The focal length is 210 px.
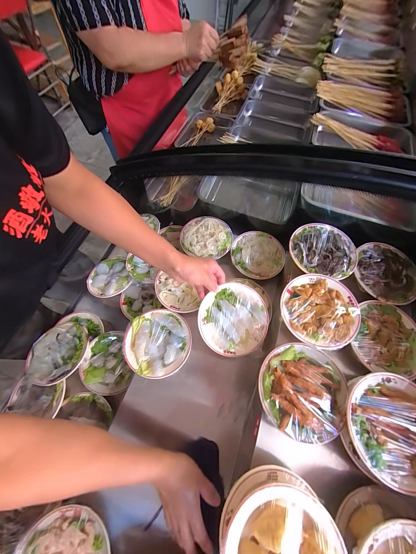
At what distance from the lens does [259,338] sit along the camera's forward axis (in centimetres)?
44.3

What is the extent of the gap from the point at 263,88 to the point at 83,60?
31.03 inches

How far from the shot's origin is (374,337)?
40.2 centimetres

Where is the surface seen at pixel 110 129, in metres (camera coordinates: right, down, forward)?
(-0.400, -0.608, 0.848)

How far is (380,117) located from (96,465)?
1147mm

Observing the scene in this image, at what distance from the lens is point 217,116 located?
42.02 inches

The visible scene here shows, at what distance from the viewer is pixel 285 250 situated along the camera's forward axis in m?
0.59

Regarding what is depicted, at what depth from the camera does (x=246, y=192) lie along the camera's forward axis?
0.68m

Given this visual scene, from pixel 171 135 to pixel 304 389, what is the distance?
4.373 ft

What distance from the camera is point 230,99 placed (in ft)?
3.83

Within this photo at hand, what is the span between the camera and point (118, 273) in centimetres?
64.7

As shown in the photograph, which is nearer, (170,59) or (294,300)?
(294,300)

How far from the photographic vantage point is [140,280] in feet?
2.00

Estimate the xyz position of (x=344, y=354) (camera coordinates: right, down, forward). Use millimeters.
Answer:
(263, 149, 396)

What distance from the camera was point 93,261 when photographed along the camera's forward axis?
0.72 m

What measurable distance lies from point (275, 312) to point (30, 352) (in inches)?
24.80

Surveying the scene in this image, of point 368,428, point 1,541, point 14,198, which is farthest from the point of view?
point 1,541

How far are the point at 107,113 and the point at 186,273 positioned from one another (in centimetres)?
83.8

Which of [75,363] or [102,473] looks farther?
[75,363]

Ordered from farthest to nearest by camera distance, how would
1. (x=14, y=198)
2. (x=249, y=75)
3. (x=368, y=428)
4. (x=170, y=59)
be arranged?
(x=249, y=75) → (x=170, y=59) → (x=368, y=428) → (x=14, y=198)

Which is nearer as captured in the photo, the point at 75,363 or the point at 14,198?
the point at 14,198

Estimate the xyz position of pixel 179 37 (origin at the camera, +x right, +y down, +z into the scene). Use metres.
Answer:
(-0.091, -0.775, 0.668)

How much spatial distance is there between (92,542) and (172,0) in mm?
1515
